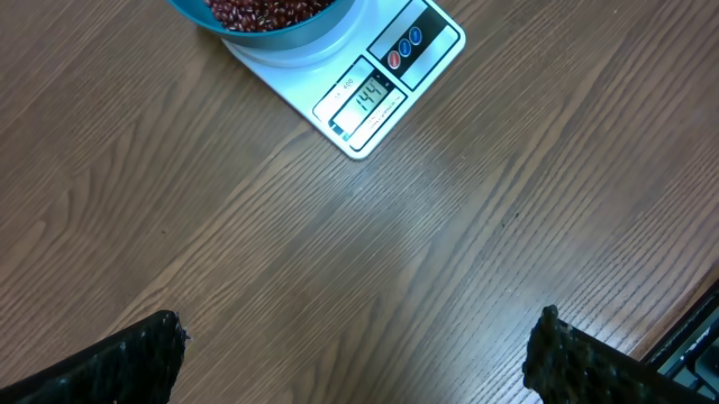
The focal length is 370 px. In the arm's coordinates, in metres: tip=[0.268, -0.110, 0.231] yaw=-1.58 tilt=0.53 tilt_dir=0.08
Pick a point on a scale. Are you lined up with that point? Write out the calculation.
Scale: pixel (427, 45)
Where the gripper would land: (372, 258)
Gap right in the picture ≈ 0.048 m
Gap up in the picture ≈ 0.189 m
Picture right, in the arm's axes = (cos(yaw), sin(yaw)) = (cos(-1.58), sin(-1.58)) = (-0.009, -1.000)
Picture up, in the arm's axes = (-sin(yaw), cos(yaw)) = (1.000, -0.009)
Move = gap right × picture right + gap up × picture up = 0.048 × (-0.009, -1.000) + 0.189 × (1.000, -0.009) = (0.189, -0.050) m
Goal = tip + move = (0.268, -0.110) + (0.189, -0.050) = (0.457, -0.160) m
Length of the move = √(0.189² + (-0.050)²) = 0.196 m
Lined up (within 0.02 m)? 0.196 ≥ 0.02, so no
